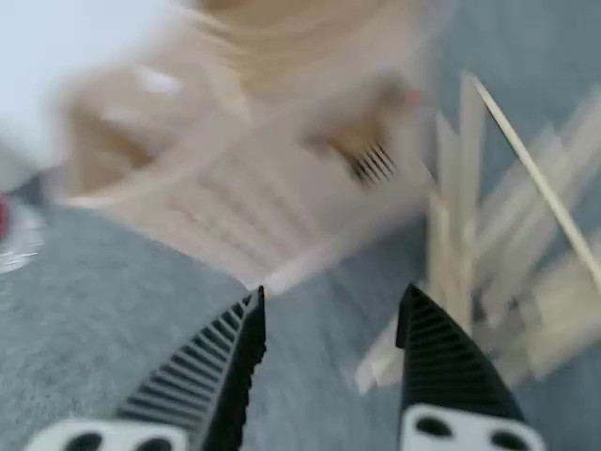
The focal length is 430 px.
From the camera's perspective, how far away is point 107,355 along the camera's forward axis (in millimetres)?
290

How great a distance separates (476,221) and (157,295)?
0.20 metres

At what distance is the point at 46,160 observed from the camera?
0.36 meters

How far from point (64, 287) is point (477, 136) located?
0.29 m

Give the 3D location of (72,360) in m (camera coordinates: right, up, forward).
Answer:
(-0.154, -0.098, 0.301)

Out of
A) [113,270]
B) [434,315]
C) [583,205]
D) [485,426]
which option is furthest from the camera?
[113,270]

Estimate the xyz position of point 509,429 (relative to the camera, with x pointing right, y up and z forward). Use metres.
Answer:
(0.037, -0.035, 0.072)

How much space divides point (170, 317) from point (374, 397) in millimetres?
137

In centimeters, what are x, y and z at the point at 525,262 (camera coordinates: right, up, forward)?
(11.2, -2.0, 20.6)

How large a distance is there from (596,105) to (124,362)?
308mm

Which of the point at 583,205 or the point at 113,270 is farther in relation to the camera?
the point at 113,270

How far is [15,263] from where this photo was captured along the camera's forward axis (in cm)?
33.3

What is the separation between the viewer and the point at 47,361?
309 mm

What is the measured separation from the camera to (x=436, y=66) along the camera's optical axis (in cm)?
22.7

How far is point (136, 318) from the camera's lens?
28.7cm

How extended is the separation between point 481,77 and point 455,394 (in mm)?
184

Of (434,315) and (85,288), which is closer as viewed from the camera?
(434,315)

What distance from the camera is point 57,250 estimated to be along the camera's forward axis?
0.33 meters

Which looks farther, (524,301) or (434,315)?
(524,301)

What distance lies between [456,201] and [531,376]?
89mm

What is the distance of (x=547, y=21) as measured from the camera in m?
0.22

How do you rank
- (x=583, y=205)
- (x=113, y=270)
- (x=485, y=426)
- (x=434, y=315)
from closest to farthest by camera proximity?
(x=485, y=426)
(x=434, y=315)
(x=583, y=205)
(x=113, y=270)

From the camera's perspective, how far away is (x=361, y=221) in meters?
0.23
